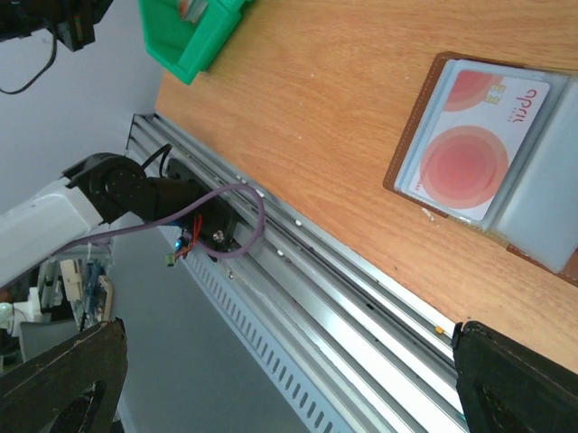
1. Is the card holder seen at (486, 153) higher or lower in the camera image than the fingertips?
The card holder seen at (486, 153) is higher in the camera image.
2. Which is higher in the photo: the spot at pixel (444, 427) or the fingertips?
The fingertips are higher in the photo.
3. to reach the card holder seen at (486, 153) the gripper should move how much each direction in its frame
Shift 12.1 cm to the right, 1.1 cm up and 14.1 cm forward.
